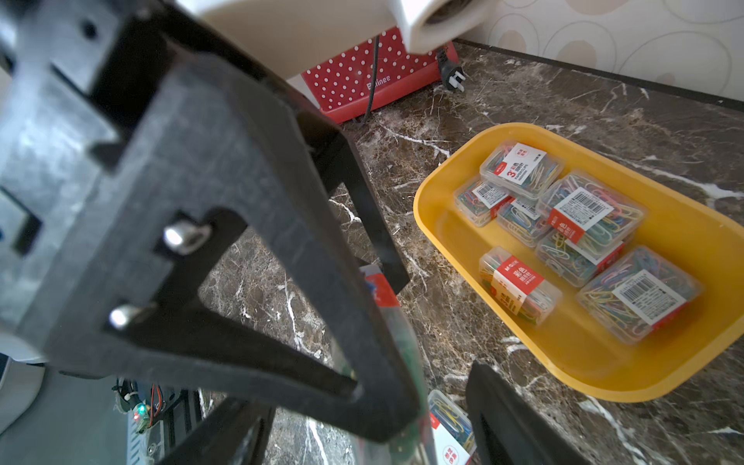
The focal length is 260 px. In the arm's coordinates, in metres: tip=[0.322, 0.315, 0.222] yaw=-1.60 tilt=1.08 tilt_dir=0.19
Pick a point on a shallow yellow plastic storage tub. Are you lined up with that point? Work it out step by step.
Shallow yellow plastic storage tub: at (618, 372)
Where the gripper would land, going straight down: (372, 379)
Error right in the picture ≈ 0.138 m
Error up in the picture ≈ 0.017 m
Picture right, in the arm's axes = (cos(yaw), sin(yaw)) = (cos(-1.60), sin(-1.60)) = (-0.029, -1.000)
Picture up, in the arm's axes = (-sin(yaw), cos(yaw)) = (1.000, -0.029)
Move = error right × picture right + error up × picture up = 0.138 × (-0.029, -1.000) + 0.017 × (1.000, -0.029) = (0.013, -0.138) m
New position = tip + move = (0.322, 0.315) + (0.013, -0.138) = (0.335, 0.177) m
Length of the move = √(0.013² + (-0.138)²) = 0.139 m
Lined up (within 0.02 m)? 0.139 ≥ 0.02, so no
